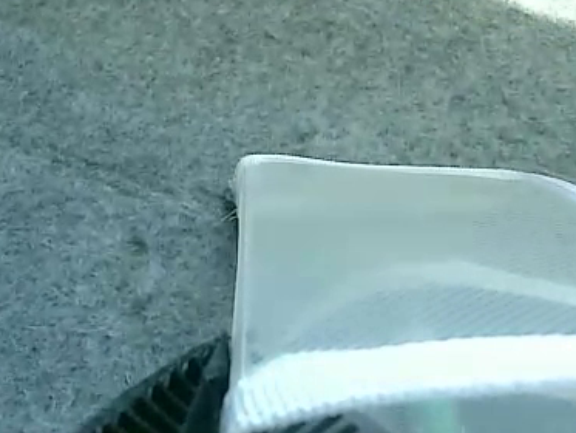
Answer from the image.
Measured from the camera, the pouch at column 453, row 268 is 11 inches away.
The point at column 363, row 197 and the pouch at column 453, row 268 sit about 2 inches from each other.
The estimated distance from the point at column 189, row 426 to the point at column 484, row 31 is 11 inches.
